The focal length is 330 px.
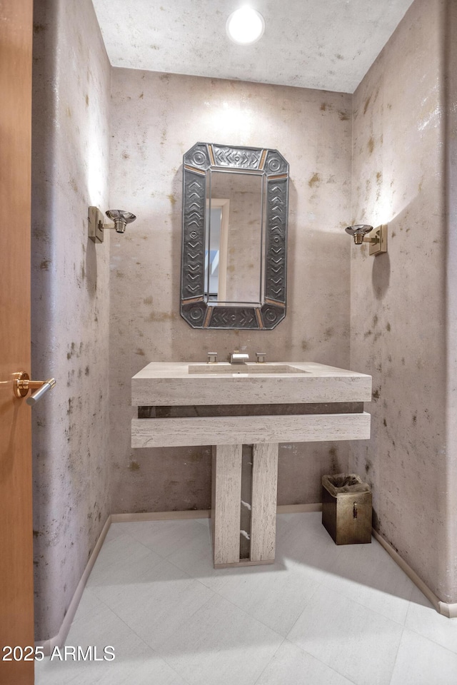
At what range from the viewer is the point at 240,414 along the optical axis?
136 centimetres

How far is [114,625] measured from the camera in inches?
48.5

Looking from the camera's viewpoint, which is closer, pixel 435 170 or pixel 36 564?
pixel 36 564

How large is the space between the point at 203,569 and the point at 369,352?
139 cm

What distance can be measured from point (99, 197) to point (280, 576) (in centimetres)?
199

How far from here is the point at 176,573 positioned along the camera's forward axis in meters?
1.51

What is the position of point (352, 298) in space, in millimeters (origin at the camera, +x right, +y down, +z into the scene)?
(768, -272, 2061)

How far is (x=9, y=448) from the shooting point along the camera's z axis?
0.76m

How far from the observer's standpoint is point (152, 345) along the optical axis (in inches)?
75.5

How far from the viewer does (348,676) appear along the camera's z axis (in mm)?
1055

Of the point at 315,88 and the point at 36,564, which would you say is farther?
the point at 315,88

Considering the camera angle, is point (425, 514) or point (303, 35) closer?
point (425, 514)

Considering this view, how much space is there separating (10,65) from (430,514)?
1.98m

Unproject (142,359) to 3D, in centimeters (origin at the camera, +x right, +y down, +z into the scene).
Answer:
(-50, 10, 192)

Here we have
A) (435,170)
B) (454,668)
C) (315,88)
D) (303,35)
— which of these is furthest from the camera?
(315,88)

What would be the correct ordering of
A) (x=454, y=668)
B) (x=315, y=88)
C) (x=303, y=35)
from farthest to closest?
(x=315, y=88) > (x=303, y=35) > (x=454, y=668)

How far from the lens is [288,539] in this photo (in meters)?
1.77

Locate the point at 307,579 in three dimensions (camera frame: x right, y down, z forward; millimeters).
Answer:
(351, 1056, 1479)

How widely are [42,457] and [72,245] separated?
78 centimetres

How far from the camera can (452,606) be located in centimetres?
129

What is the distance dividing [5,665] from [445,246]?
1828mm

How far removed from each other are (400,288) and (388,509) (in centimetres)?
110

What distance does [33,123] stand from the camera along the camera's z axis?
1.09 meters
